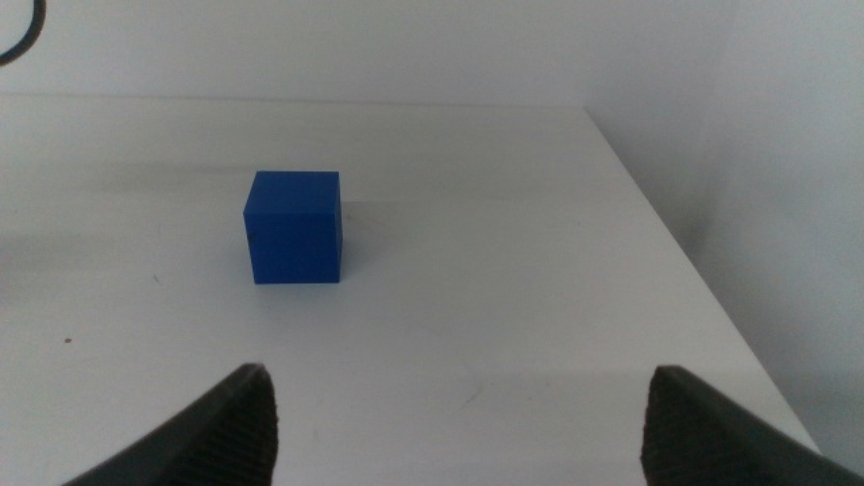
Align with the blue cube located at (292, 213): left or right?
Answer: left
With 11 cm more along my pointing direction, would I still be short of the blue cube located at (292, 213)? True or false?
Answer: true
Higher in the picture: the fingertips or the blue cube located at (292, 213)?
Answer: the blue cube located at (292, 213)
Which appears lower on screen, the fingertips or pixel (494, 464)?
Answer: pixel (494, 464)
